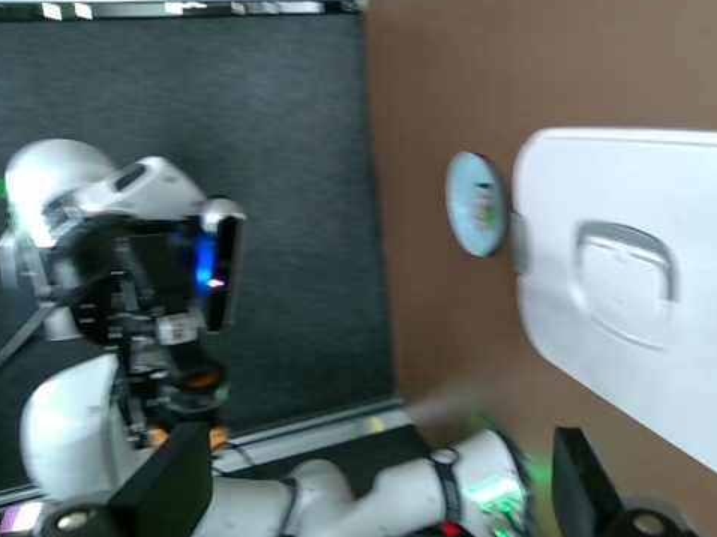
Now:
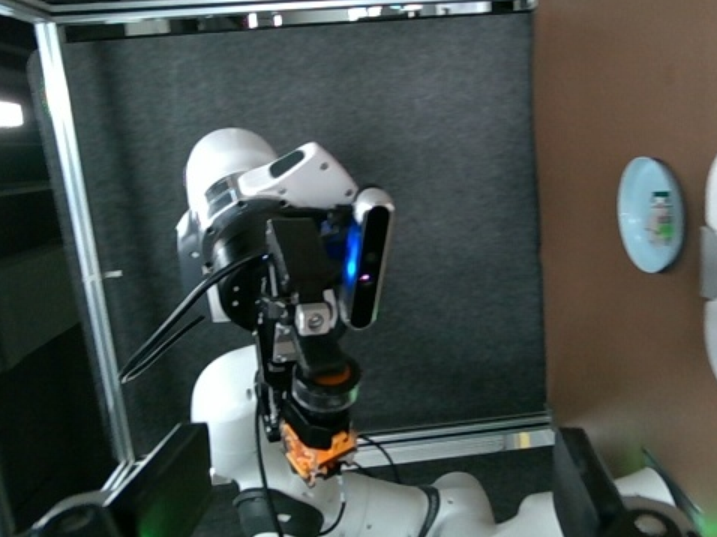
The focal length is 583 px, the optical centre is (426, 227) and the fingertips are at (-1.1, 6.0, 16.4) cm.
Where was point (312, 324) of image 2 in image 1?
[178, 333]
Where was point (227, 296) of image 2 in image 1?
[76, 314]
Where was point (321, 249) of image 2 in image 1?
[178, 262]
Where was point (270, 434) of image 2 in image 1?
[137, 442]
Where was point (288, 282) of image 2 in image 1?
[153, 297]
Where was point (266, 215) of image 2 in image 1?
[115, 231]
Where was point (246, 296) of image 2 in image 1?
[101, 312]
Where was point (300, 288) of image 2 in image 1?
[165, 301]
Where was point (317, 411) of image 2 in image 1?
[190, 412]
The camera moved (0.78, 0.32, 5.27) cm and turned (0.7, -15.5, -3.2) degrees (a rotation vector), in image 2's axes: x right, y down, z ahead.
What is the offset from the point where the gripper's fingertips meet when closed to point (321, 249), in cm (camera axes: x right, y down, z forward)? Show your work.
In image 1: (178, 262)
Lens distortion: small
Without the rotation = (178, 262) rotated by (-0.7, 15.5, 3.2) degrees = (347, 258)
Disparity in x = 347 - 321 = 26 px
Pixels from centre = 347 - 426 = -79 px
Depth = (focal length * move right - pixels from centre * move ahead) / disparity = (583 * 0.78 - (-79) * 5.27) / 26 = (454.74 - (-416.33)) / 26 = 871.07 / 26 = 33.5 cm
Right of the camera = (x - centre x) * depth / focal length = (321 - 426) * 33.5 / 583 = -6.0 cm
Down from the camera = (y - centre y) * depth / focal length = (249 - 227) * 33.5 / 583 = 1.3 cm
From the fingertips = (right, down, depth) - fingertips = (-6.0, 1.3, 33.5) - (-1.1, 6.0, 16.4) = (-4.9, -4.7, 17.1) cm
Between the fingers? no
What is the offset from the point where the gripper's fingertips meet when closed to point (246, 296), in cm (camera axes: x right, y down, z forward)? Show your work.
In image 1: (101, 312)
Lens distortion: small, but the shift is too small to rely on once the turn is undone
Estimated depth ~ 39.1 cm
Right of the camera = (x - centre x) * depth / focal length = (246 - 426) * 39.1 / 583 = -12.1 cm
Down from the camera = (y - centre y) * depth / focal length = (296 - 227) * 39.1 / 583 = 4.6 cm
From the fingertips = (right, down, depth) - fingertips = (-12.1, 4.6, 39.1) - (-1.1, 6.0, 16.4) = (-11.0, -1.4, 22.7) cm
Between the fingers? no
